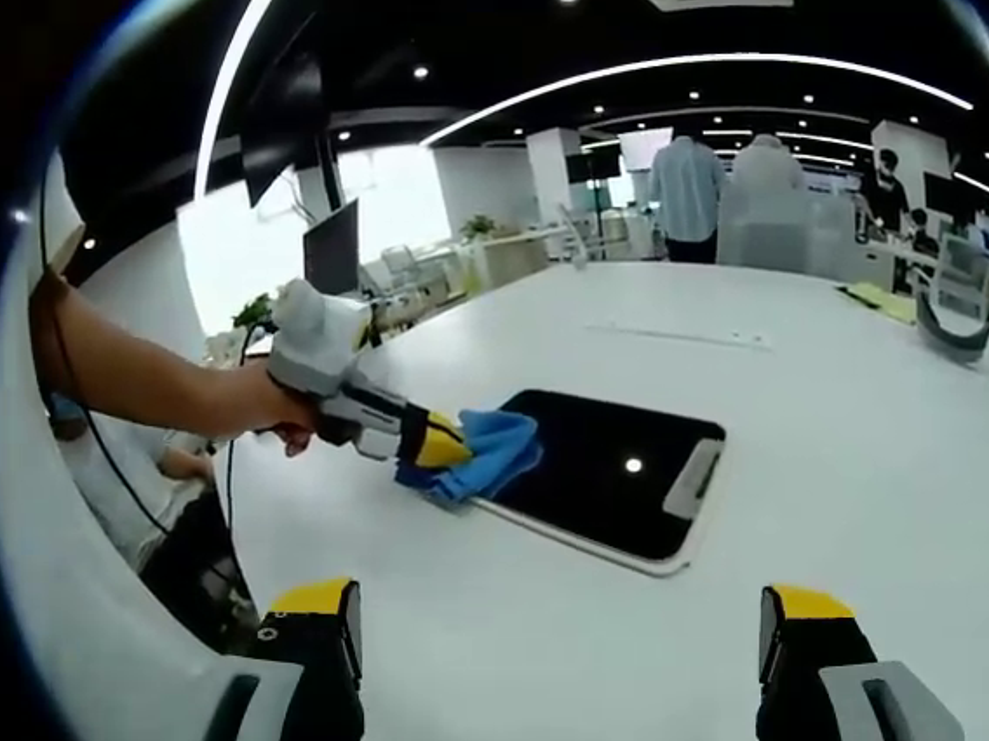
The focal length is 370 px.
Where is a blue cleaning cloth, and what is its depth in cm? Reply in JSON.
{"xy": [505, 446], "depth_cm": 30.6}
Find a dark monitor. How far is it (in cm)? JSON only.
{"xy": [331, 242], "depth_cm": 71.8}
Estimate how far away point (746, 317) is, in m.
0.53
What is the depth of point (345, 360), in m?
0.23
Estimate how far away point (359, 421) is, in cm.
24.0
